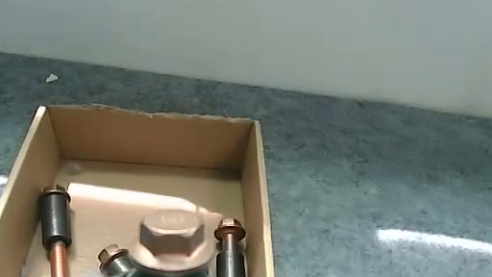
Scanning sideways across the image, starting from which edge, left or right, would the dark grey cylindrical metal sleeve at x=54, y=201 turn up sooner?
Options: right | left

left

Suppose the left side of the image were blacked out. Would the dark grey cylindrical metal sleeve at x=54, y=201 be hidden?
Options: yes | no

yes

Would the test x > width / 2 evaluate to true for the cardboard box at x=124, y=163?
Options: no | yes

no

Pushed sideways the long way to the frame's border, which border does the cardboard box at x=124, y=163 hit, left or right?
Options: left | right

right

